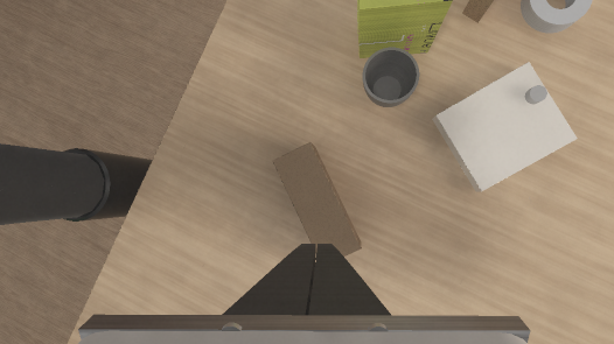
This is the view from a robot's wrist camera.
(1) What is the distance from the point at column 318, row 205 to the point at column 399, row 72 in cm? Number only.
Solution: 17.8
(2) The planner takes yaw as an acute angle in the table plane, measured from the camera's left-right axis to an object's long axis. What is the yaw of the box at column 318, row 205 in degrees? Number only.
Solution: 64
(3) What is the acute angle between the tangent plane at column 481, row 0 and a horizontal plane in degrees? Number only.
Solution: 89
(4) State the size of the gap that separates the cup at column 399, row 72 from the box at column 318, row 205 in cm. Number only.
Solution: 7.9
